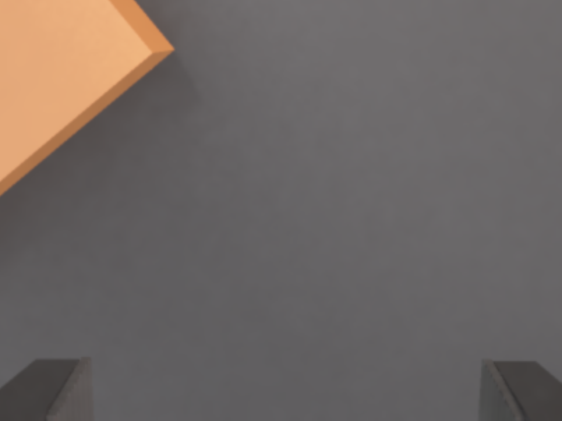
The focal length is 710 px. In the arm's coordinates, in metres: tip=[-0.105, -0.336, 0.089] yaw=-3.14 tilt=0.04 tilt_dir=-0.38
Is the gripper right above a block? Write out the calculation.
Block: at (34, 70)
Going straight down, the gripper lands at: (299, 257)
Offset right in the image ≈ -0.060 m
Offset up in the image ≈ 0.051 m
Image right, in the arm's axes = (cos(yaw), sin(yaw)) = (cos(-3.14), sin(-3.14)) = (-1.000, -0.002)
Image up, in the arm's axes = (-sin(yaw), cos(yaw)) = (0.002, -1.000)
Move = offset right × image right + offset up × image up = -0.060 × (-1.000, -0.002) + 0.051 × (0.002, -1.000) = (0.060, -0.051) m
Target = tip + move = (-0.105, -0.336) + (0.060, -0.051) = (-0.045, -0.387) m
Distance to move = √(0.060² + (-0.051)²) = 0.079 m
Lined up (within 0.02 m)? 0.079 ≥ 0.02, so no
